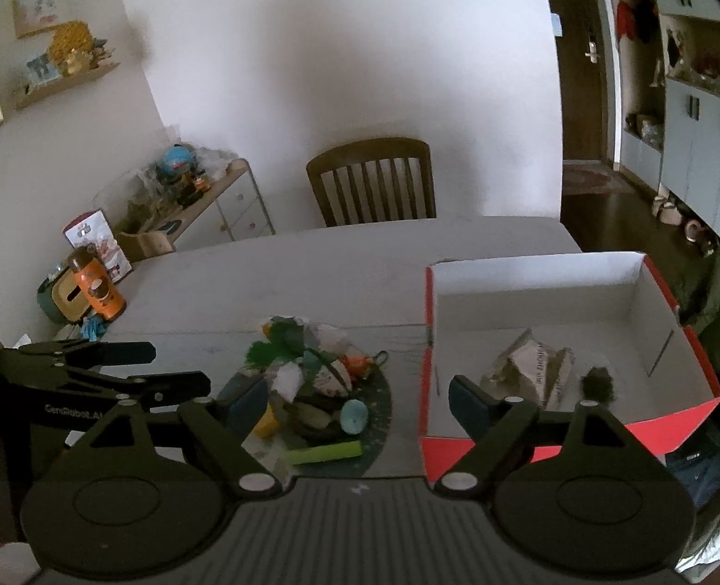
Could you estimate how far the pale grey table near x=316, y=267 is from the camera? 0.617 metres.
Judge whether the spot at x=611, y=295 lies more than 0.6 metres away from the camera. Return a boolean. False
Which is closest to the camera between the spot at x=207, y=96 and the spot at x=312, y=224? The spot at x=207, y=96.
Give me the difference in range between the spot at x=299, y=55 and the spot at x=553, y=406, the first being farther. 0.697 metres.
